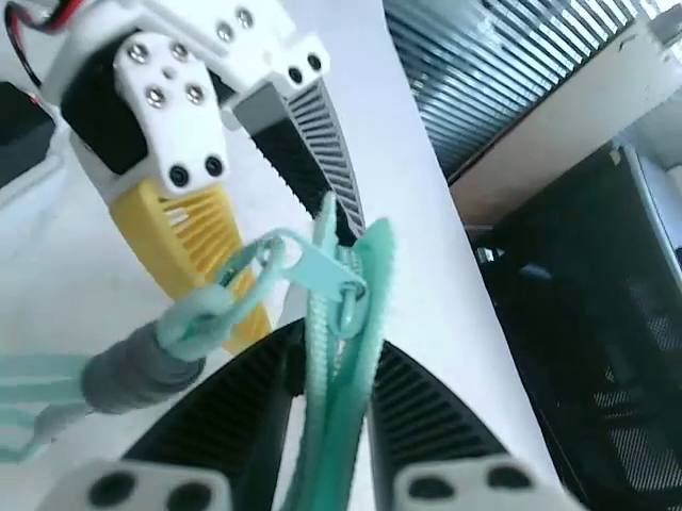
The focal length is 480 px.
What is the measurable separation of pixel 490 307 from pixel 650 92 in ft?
2.928

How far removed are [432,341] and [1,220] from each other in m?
0.372

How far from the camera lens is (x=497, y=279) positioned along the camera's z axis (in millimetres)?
781

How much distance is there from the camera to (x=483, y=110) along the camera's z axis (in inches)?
45.62

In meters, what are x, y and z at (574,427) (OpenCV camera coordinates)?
(0.292, 0.225, 0.633)

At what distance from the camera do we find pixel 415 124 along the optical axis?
663mm

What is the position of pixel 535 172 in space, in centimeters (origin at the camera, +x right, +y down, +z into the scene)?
(50.5, -22.9, 132.9)

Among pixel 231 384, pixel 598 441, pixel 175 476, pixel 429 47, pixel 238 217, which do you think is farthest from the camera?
pixel 429 47

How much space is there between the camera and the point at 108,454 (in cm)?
26.6

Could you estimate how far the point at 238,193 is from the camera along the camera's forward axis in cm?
40.7

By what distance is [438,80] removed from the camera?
1.042 metres

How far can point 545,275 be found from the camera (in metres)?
0.691

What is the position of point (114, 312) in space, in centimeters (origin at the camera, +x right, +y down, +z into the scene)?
(-14.8, 3.5, 30.0)

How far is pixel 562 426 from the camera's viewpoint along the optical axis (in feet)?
2.132

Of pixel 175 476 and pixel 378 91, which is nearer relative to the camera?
pixel 175 476

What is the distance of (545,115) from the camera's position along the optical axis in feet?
3.523

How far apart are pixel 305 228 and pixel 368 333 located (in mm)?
325

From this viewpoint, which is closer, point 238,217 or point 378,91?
point 238,217

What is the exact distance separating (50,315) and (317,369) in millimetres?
226

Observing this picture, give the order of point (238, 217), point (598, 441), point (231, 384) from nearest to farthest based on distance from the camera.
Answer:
point (231, 384) < point (238, 217) < point (598, 441)

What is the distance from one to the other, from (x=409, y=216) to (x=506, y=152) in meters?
0.702

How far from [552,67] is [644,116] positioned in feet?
1.225
